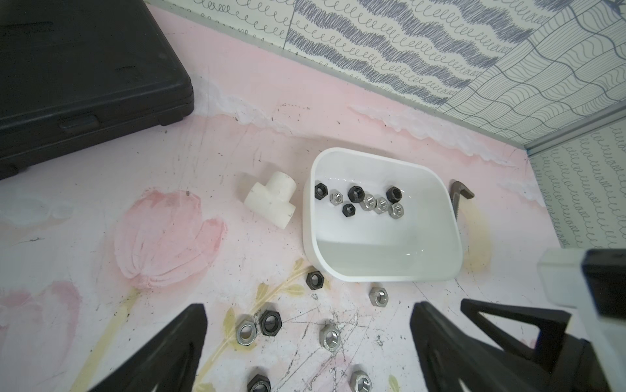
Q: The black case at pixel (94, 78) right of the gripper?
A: no
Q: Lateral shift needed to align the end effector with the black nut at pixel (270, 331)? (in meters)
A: Roughly 0.045 m left for the black nut at pixel (270, 331).
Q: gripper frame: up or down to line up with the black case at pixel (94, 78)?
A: In the end effector's frame, the vertical direction toward the black case at pixel (94, 78) is up.
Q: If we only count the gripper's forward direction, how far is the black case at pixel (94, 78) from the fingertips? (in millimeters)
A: Approximately 192 mm.
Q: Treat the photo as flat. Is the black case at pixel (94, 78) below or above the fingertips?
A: The black case at pixel (94, 78) appears above the fingertips in the photo.
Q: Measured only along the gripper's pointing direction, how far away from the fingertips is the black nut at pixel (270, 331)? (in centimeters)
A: I'd say 9.5 cm.
